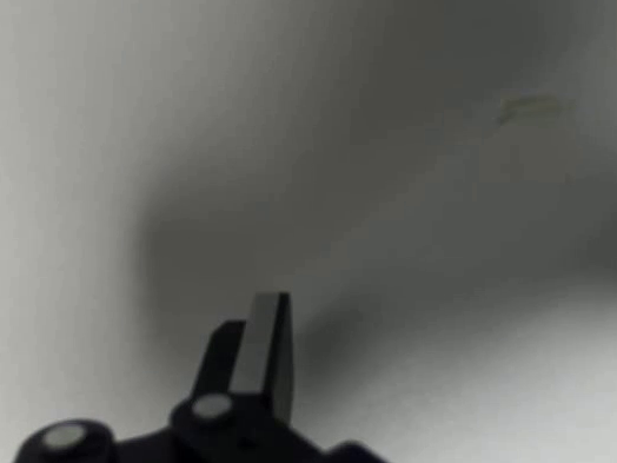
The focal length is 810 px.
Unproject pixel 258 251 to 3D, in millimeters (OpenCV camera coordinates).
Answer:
(-10, 4, 160)

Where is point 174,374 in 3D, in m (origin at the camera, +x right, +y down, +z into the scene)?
(-0.027, 0.029, 0.166)

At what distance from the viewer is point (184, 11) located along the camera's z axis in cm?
15.1

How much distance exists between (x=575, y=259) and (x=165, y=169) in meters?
0.083

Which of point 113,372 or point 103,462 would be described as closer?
point 103,462

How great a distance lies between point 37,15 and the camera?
0.151 metres

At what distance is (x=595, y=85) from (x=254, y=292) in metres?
0.078

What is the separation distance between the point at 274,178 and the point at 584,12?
0.220 ft

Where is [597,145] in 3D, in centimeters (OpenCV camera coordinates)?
(5.7, -1.7, 15.5)

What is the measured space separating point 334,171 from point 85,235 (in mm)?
50

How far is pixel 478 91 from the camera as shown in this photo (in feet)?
0.503

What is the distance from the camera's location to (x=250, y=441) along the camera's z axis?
4.25 inches

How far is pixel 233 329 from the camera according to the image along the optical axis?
0.144 m

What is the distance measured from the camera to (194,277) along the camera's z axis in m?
0.162

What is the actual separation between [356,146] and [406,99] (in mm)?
13

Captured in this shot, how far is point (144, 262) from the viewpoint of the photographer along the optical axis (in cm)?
16.1

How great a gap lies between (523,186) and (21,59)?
98 millimetres

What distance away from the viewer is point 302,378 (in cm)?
16.6

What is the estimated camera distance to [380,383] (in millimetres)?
166

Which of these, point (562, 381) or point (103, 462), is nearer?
point (103, 462)
